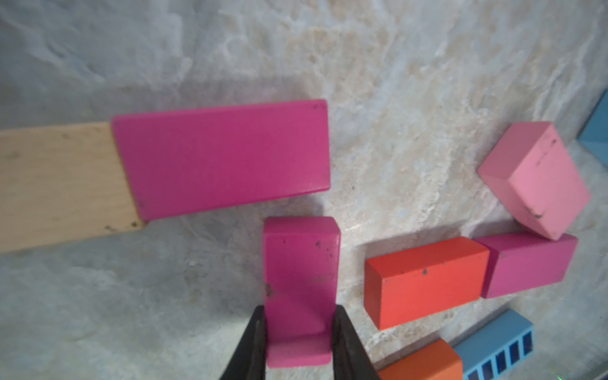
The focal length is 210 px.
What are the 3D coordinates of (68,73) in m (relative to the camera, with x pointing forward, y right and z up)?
(0.063, -0.068, 0.033)

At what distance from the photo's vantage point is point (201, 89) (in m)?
0.072

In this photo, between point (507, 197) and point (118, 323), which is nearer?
point (118, 323)

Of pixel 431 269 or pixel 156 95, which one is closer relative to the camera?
pixel 156 95

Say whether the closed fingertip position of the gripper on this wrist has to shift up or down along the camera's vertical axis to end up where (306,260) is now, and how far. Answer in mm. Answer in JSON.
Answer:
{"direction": "up", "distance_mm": 27}

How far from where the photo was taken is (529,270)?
116mm

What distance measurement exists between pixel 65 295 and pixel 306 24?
12.8cm

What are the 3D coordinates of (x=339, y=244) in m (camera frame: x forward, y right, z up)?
(0.078, 0.015, -0.018)

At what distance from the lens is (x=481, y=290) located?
11.7 centimetres

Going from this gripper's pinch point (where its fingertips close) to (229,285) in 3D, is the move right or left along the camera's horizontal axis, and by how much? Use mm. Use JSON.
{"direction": "left", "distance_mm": 31}

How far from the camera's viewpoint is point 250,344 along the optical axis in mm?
70

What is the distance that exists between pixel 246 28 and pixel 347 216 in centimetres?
7.8

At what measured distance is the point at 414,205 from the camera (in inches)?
4.15

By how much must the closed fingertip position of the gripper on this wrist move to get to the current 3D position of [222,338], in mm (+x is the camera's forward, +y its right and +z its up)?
(5, -37, -14)

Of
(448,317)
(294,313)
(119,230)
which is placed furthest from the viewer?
(448,317)

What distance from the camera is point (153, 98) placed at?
6.9cm

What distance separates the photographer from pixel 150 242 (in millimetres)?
81

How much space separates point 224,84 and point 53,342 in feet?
0.375

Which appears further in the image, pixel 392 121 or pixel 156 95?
pixel 392 121

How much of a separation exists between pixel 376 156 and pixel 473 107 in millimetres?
52

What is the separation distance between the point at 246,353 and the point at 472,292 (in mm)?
115

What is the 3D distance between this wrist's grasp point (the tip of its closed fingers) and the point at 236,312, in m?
0.029

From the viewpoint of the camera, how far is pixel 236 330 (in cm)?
10.1

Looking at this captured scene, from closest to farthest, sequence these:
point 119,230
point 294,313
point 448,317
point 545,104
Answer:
1. point 119,230
2. point 294,313
3. point 545,104
4. point 448,317

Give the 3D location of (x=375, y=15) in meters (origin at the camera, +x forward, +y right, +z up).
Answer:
(0.078, 0.028, 0.061)

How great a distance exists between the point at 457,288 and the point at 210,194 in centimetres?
12.2

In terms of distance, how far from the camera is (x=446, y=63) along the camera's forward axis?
0.293 feet
